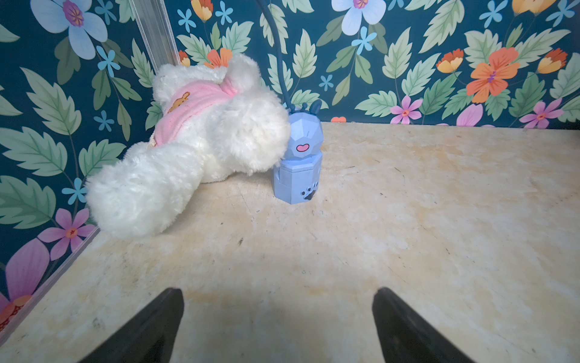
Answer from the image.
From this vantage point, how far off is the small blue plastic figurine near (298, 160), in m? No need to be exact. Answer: 0.22 m.
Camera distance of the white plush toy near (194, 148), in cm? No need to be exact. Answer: It's about 22 cm away.
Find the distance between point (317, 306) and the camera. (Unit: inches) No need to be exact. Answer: I'd estimate 7 in.
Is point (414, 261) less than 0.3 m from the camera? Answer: yes
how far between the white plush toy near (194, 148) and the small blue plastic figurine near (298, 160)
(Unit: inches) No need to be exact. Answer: Around 5 in.
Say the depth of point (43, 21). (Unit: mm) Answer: 232 mm.
